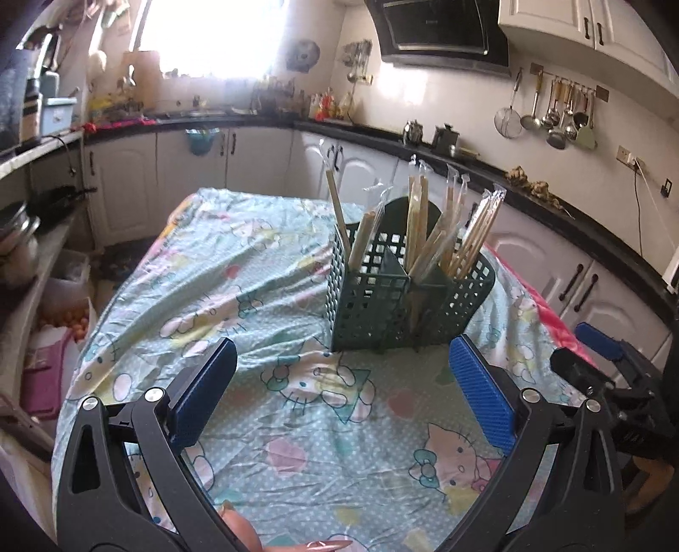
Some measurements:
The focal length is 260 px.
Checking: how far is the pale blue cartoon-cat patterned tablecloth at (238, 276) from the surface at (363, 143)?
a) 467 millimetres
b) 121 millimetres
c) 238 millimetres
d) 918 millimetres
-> d
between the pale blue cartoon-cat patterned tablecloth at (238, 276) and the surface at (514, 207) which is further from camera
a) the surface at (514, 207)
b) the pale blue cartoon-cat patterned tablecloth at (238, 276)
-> a
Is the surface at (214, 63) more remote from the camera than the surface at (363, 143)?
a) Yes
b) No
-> a
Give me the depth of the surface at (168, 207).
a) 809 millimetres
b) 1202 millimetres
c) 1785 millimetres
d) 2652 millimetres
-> b
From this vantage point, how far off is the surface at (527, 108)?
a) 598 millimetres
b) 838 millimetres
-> b
